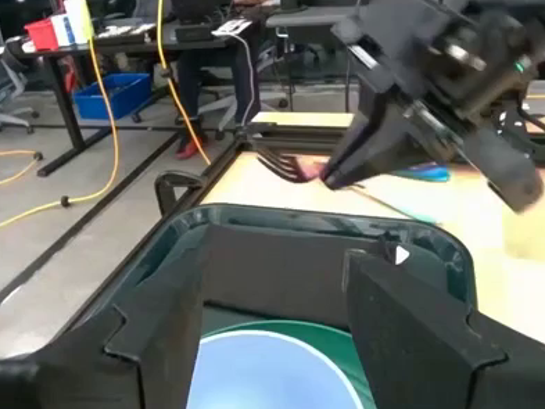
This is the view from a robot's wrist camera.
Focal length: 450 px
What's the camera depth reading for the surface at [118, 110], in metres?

3.291 metres.

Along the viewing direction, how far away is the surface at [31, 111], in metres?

Approximately 3.638 metres.

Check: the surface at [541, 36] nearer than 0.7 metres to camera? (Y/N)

Y.

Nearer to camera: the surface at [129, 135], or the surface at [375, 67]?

That would be the surface at [375, 67].

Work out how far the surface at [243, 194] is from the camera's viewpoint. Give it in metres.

Somewhere near 0.650 metres.

